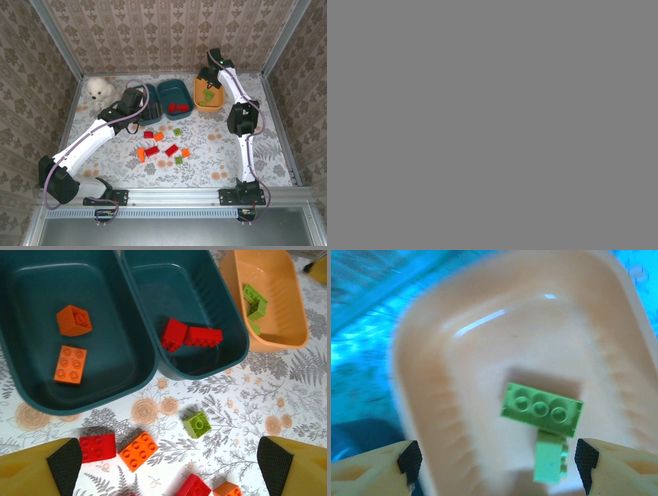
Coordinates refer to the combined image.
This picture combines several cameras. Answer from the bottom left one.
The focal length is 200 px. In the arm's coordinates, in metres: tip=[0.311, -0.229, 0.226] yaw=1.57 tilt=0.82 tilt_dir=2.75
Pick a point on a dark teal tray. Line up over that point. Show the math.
Dark teal tray: at (30, 388)
Going straight down, the gripper lands at: (114, 437)
Offset right in the image ≈ -0.100 m
Offset up in the image ≈ 0.055 m
Image right, in the arm's axes = (cos(yaw), sin(yaw)) = (cos(1.57), sin(1.57)) = (0.001, 1.000)
Image up, in the arm's axes = (-sin(yaw), cos(yaw)) = (-1.000, 0.001)
Move = offset right · image right + offset up · image up = -0.100 · (0.001, 1.000) + 0.055 · (-1.000, 0.001) = (-0.055, -0.100) m
Goal = tip + move = (0.311, -0.229) + (-0.055, -0.100) = (0.256, -0.329) m
Length of the move = √((-0.055)² + (-0.100)²) = 0.114 m
Already lined up (within 0.02 m)? 0.114 ≥ 0.02, so no
